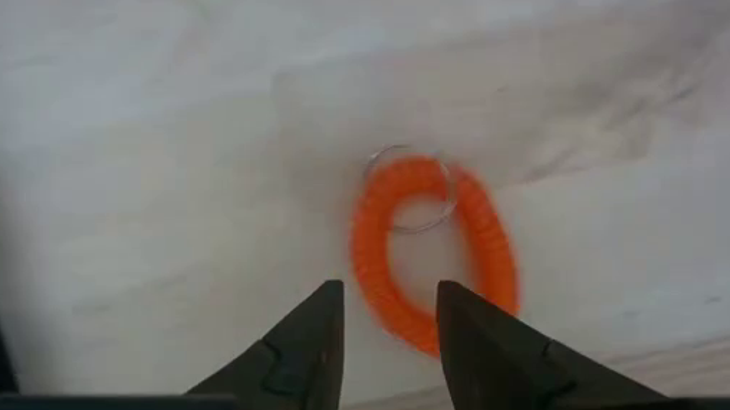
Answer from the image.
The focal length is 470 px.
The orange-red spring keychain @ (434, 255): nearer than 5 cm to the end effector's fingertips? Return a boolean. True
